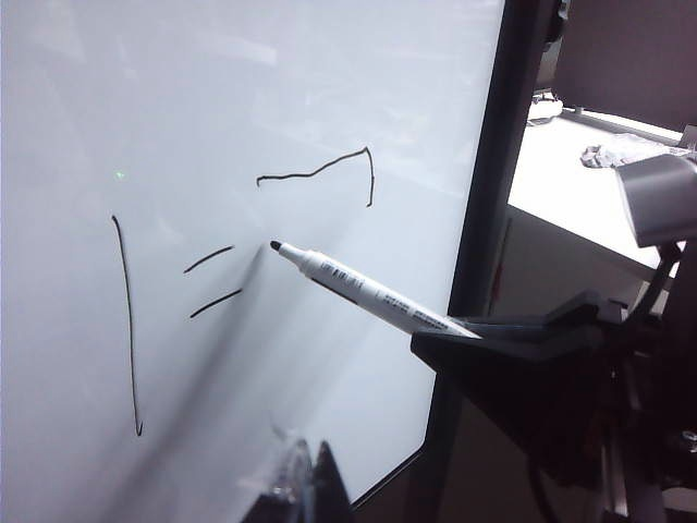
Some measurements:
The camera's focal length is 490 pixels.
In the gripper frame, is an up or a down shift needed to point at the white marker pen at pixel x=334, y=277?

down

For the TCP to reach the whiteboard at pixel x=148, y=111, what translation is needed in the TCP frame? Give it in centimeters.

left 7.6 cm, up 3.6 cm and forward 13.8 cm

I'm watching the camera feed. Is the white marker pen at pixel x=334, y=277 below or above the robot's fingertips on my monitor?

above

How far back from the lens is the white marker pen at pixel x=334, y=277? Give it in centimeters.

24.9 cm

